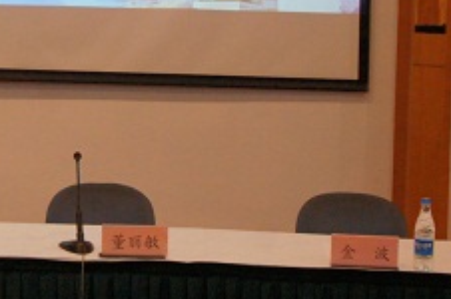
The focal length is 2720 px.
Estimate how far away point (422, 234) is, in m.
8.127
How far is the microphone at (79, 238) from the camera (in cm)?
842.8
